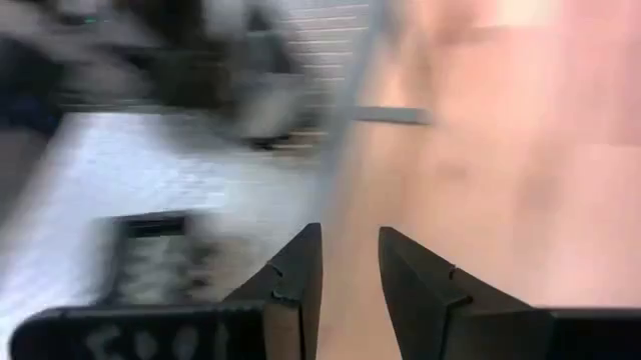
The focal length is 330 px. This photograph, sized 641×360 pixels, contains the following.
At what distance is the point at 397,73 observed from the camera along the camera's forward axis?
13.67 inches

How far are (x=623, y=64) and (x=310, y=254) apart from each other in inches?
12.89

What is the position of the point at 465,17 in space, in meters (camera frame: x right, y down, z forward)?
(0.150, -0.176, 0.340)

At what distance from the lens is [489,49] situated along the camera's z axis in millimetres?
315

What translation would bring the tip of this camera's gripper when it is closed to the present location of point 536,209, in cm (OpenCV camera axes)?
(15.5, 0.1, 14.1)

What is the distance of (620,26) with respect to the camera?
273mm

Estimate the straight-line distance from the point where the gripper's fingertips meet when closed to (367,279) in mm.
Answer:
186

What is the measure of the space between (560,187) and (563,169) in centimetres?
1.5

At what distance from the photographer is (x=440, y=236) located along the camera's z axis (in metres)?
0.271

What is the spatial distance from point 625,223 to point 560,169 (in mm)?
54

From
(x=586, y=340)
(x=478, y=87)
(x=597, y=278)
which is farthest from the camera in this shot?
(x=478, y=87)

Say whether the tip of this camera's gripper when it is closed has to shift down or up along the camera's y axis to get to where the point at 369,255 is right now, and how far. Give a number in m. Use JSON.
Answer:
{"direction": "down", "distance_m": 0.045}

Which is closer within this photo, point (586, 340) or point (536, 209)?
point (586, 340)

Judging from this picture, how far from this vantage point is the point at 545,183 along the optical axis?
25.4 cm

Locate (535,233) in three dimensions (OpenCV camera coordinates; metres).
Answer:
(0.161, 0.038, 0.245)

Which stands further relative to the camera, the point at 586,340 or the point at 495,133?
the point at 495,133

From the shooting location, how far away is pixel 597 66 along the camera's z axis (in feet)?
0.884

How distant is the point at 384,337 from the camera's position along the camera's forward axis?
260 mm

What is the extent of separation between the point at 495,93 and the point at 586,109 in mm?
70

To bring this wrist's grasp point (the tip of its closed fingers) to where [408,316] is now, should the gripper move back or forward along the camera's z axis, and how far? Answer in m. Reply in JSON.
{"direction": "back", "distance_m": 0.032}

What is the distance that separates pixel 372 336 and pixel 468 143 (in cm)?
18.6

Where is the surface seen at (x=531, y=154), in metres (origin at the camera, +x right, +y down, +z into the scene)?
(0.171, -0.024, 0.265)

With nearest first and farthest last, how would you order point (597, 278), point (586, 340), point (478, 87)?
point (586, 340) < point (597, 278) < point (478, 87)

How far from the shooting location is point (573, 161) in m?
0.251

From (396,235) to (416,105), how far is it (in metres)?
0.256

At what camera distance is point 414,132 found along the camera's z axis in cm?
31.3
